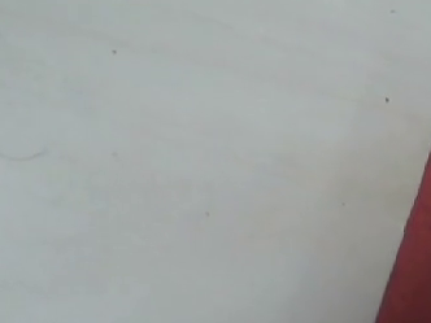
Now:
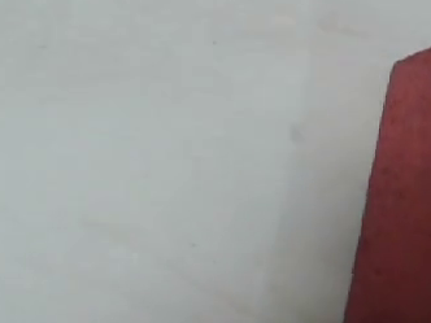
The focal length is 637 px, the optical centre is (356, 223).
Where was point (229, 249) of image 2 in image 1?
out of view
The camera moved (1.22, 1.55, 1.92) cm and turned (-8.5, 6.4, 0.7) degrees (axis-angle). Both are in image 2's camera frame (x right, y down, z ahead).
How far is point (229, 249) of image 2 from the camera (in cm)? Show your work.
Same point in image 1: out of view, so can't triangulate
Estimated depth ≈ 14.8 cm
